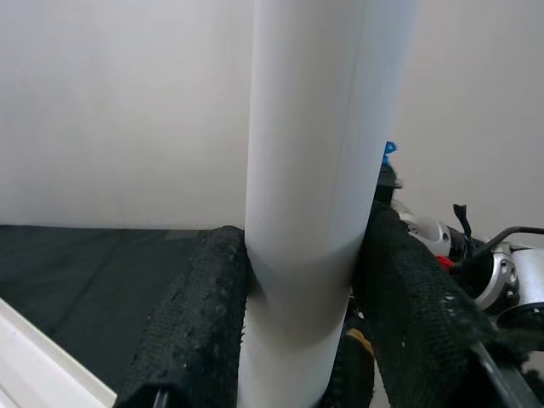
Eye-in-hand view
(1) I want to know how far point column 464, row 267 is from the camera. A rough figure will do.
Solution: roughly 28cm
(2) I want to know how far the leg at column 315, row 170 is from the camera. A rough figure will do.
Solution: roughly 7cm
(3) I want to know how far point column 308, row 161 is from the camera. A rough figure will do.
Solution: roughly 7cm
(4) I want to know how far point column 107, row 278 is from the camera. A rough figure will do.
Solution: roughly 50cm
